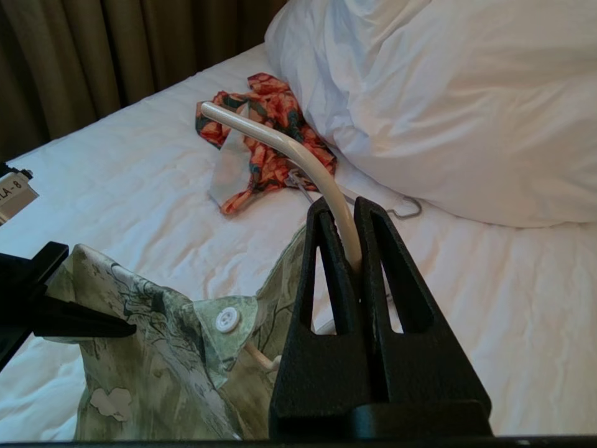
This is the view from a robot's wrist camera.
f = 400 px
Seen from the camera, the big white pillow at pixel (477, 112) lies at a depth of 74.4 centimetres.
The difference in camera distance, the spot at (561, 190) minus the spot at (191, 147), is -13.9 centimetres.
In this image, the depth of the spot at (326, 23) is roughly 92.4 centimetres.
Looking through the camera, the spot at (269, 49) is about 117.3 centimetres away.
